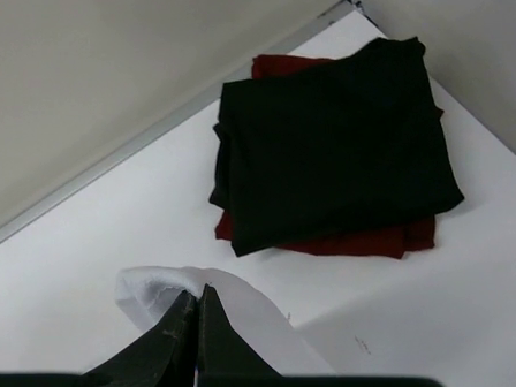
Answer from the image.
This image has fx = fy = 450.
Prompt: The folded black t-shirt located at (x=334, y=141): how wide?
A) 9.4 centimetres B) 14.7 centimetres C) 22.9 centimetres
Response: C

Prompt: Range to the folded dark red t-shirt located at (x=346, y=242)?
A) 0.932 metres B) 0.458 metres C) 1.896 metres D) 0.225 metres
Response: B

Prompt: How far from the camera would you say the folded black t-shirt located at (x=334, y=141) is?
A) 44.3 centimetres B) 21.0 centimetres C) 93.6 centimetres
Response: A

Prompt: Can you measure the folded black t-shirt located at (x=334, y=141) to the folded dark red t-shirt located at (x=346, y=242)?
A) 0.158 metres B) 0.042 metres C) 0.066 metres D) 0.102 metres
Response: D

